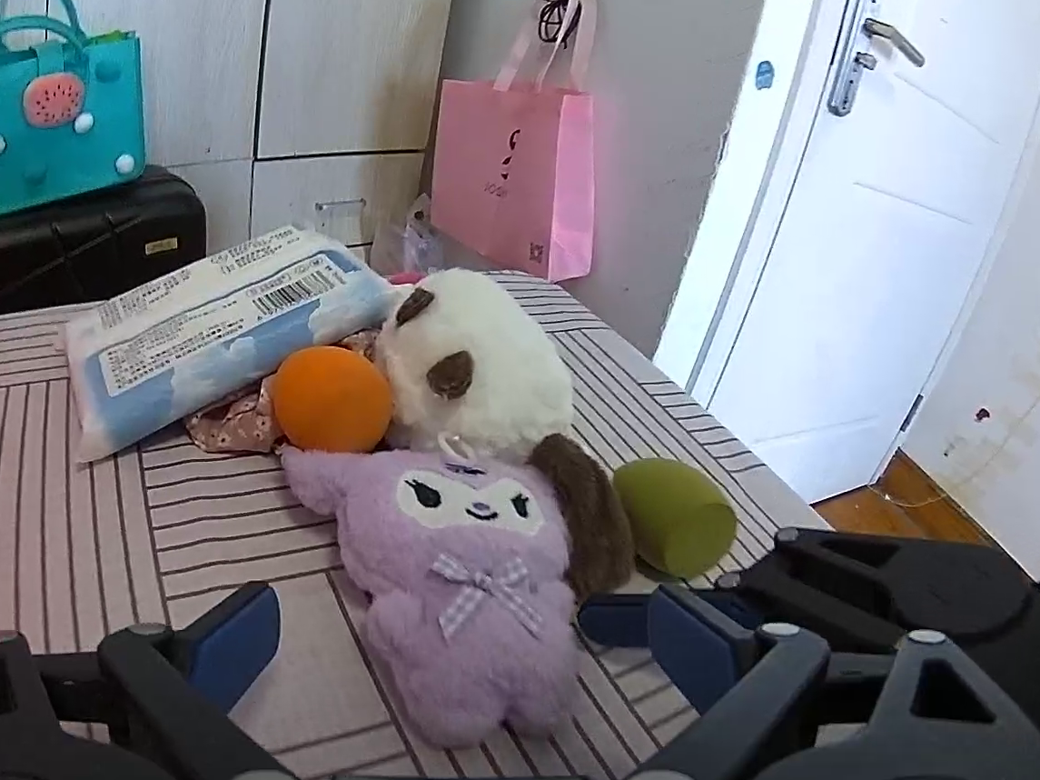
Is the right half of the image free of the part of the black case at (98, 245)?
Yes
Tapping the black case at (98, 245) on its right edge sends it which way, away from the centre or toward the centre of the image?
Away from the centre
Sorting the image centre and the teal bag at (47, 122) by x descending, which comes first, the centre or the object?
The centre
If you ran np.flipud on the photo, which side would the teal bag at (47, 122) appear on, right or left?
Left
